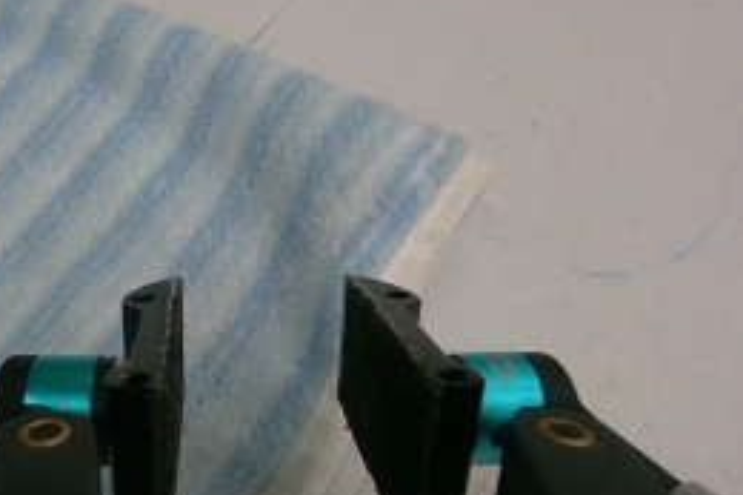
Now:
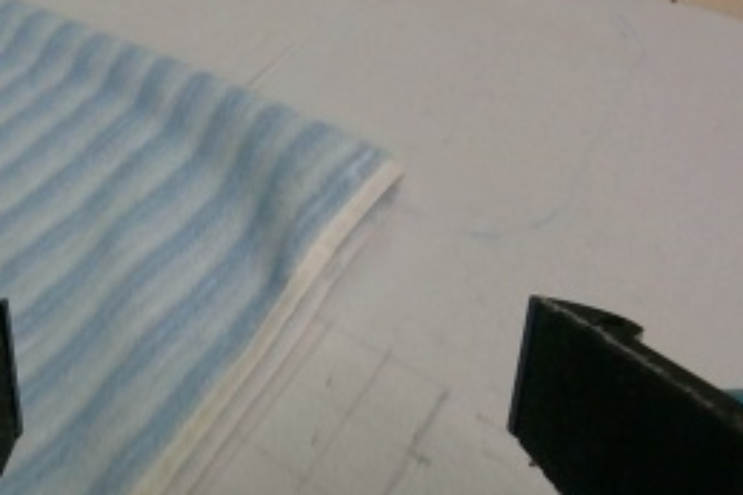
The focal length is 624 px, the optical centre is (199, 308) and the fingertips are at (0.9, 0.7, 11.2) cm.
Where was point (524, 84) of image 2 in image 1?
[637, 32]
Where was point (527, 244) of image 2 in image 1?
[669, 287]
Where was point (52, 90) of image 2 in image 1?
out of view
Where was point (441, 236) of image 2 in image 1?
[545, 274]
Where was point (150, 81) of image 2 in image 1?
[108, 38]
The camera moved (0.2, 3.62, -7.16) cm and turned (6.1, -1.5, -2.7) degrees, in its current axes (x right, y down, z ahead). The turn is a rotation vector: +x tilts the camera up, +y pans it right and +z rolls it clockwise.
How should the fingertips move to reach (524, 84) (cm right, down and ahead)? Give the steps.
Same point in image 1: (637, 32)
Lens distortion: small
Corrected for the turn = (637, 32) rotated by (-6.1, 1.5, 2.7) degrees = (655, 124)
Disparity in x = 655 − 524 = 131 px
Pixels from centre = 655 − 199 = 456 px
Depth = (focal length × move right − pixels from centre × move ahead) ÷ disparity = (624 × 0.2 − 456 × (-7.16)) ÷ 131 = (124.8 − (-3264.96)) ÷ 131 = 3389.76 ÷ 131 = 25.9 cm
Right of the camera ≈ 13.7 cm
Down from the camera ≈ -9.3 cm
Offset = (right, down, depth) − fingertips = (13.7, -9.3, 25.9) − (0.9, 0.7, 11.2) = (12.8, -10.0, 14.7) cm
Between the fingers? no
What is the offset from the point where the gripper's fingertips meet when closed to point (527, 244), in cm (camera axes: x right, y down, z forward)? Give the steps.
Same point in image 1: (669, 287)
Lens distortion: small
Corrected for the turn = (669, 287) rotated by (-6.1, 1.5, 2.7) degrees = (696, 377)
Disparity in x = 696 − 527 = 169 px
Pixels from centre = 696 − 199 = 497 px
Depth = (focal length × move right − pixels from centre × move ahead) ÷ disparity = (624 × 0.2 − 497 × (-7.16)) ÷ 169 = (124.8 − (-3558.52)) ÷ 169 = 3683.32 ÷ 169 = 21.8 cm
Right of the camera = (x − centre x) × depth ÷ focal length = (527 − 199) × 21.8 ÷ 624 = 11.5 cm
Down from the camera = (y − centre y) × depth ÷ focal length = (244 − 308) × 21.8 ÷ 624 = -2.2 cm
Offset = (right, down, depth) − fingertips = (11.5, -2.2, 21.8) − (0.9, 0.7, 11.2) = (10.6, -2.9, 10.6) cm
Between the fingers? no
